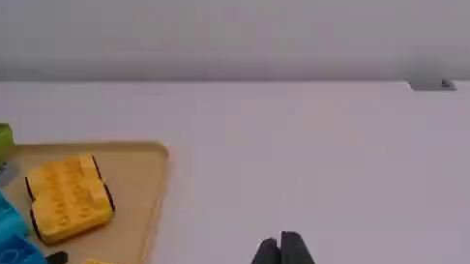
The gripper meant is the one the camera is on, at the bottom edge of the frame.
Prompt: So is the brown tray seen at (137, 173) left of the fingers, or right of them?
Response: left

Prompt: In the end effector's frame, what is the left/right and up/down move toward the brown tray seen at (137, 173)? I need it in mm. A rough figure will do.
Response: 147 millimetres left, then 149 millimetres down

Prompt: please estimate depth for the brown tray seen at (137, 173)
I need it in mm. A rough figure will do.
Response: about 388 millimetres

